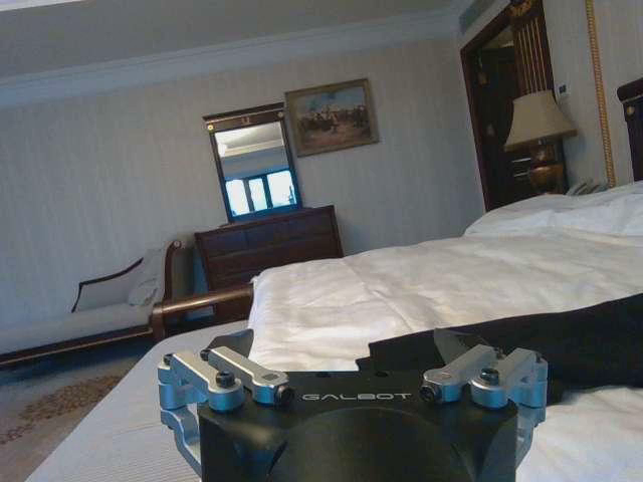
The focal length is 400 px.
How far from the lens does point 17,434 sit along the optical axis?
6.831 feet

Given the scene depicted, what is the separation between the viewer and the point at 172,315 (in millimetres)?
1759

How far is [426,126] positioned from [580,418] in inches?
148.85

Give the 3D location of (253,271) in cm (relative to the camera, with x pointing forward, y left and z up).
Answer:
(324.1, 57.0, -21.1)

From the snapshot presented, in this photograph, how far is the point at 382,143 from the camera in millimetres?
3789

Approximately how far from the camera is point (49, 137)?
11.365 feet

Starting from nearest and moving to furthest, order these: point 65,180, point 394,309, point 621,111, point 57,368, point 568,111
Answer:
point 394,309
point 621,111
point 568,111
point 57,368
point 65,180

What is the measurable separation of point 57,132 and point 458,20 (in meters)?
3.814

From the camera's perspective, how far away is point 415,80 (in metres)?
3.788

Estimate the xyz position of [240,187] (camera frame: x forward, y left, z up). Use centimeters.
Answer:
(363.2, 75.9, 53.6)

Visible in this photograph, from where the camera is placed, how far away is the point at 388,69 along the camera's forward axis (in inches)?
147.68

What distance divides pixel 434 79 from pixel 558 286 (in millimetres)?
3533

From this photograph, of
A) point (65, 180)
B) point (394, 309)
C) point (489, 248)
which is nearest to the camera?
point (394, 309)

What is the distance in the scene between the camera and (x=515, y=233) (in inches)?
60.83

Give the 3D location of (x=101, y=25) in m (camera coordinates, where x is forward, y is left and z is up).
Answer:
(2.859, 1.609, 1.600)

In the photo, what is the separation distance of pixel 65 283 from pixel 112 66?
6.480 ft

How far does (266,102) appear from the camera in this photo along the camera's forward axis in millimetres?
3644

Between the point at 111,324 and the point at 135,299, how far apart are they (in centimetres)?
27.3

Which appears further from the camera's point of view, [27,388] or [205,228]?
[205,228]

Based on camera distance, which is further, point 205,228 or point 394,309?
point 205,228

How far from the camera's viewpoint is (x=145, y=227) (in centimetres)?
360.0

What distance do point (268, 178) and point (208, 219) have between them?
26.44 inches

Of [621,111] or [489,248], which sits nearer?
[489,248]
